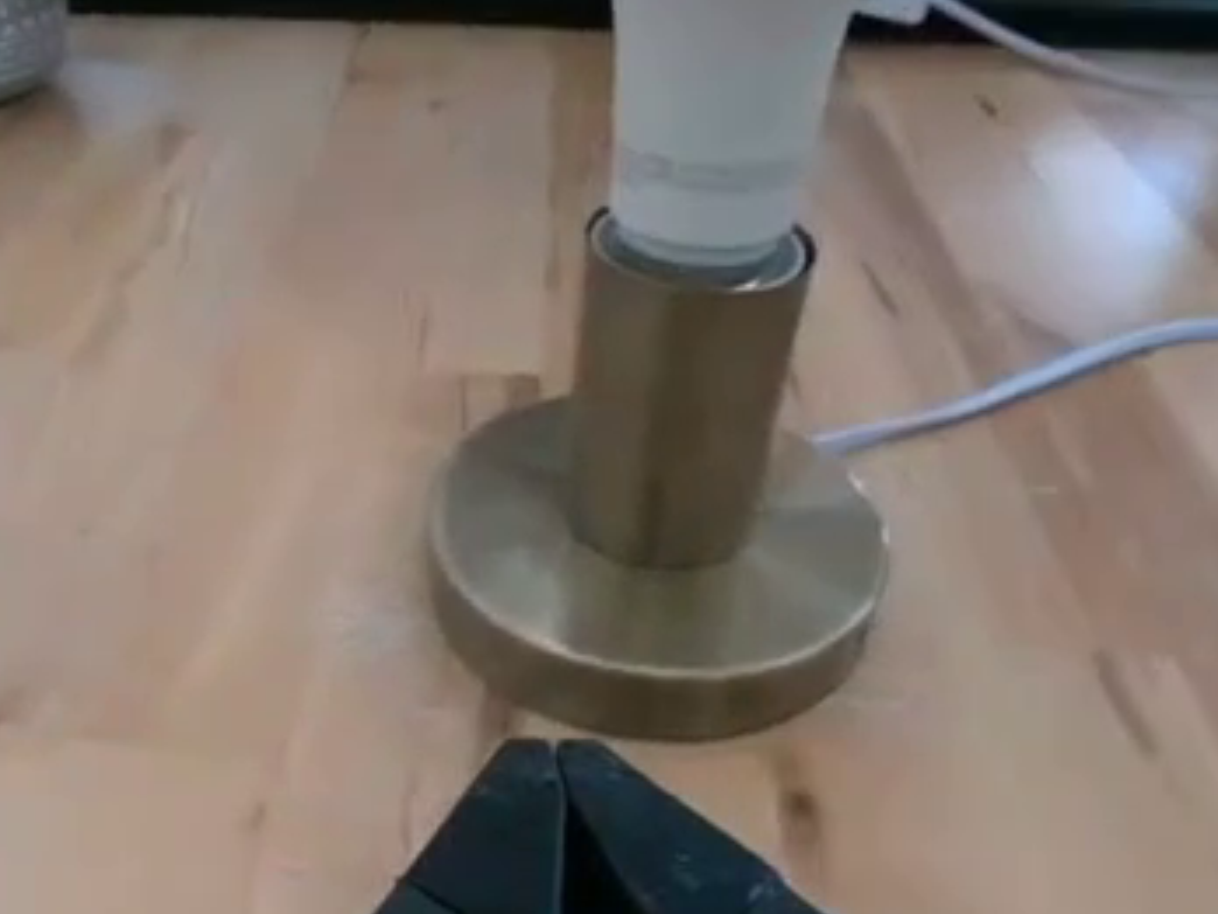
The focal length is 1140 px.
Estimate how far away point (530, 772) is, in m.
0.094
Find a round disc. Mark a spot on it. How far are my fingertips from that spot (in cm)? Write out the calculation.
Where the fingertips would meet: pixel (569, 794), depth ≈ 11.0 cm
Round disc: pixel (638, 653), depth ≈ 21.5 cm
Ahead = object depth - fingertip depth = 21.5 - 11.0 = 10.5 cm
Right of the fingertips ≈ 2.3 cm
Down from the fingertips ≈ -0.8 cm
Total distance = √(ahead² + right² + down²) = √(10.5² + 2.3² + (-0.8)²) = 10.8 cm
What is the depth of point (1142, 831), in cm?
19.8
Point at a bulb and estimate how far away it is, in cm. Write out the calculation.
Position in the image: (729, 19)
Edges: (617, 110), (824, 110)
Size in pixels = 824 - 617 = 207 px
Physical size ≈ 3.2 cm
Depth = focal length × physical size / size in pixels = 1140 × 3.2 / 207 = 17.6 cm
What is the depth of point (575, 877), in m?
0.083
